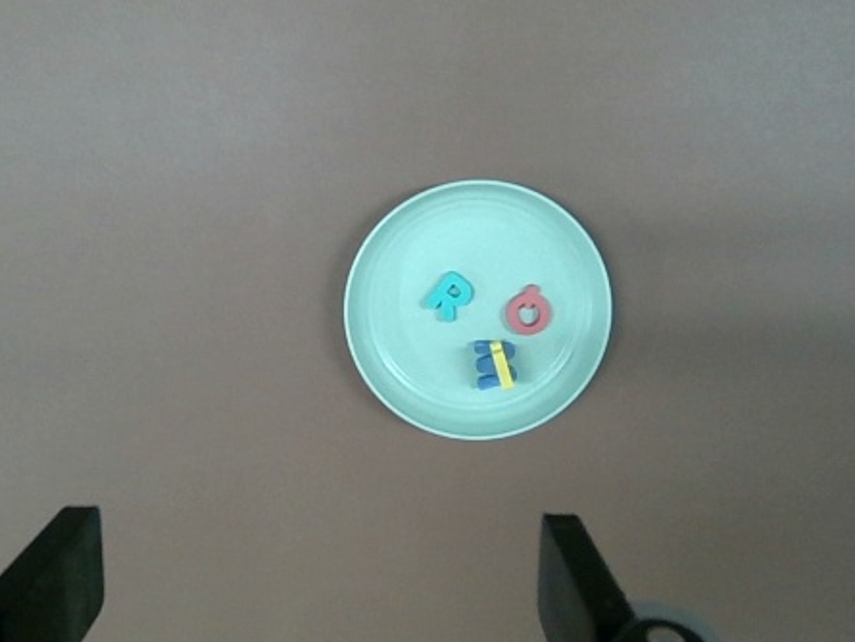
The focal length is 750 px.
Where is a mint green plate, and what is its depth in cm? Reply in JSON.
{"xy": [390, 370], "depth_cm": 58.7}
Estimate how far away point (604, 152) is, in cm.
55.8
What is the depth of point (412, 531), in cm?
61.7
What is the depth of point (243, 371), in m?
0.603
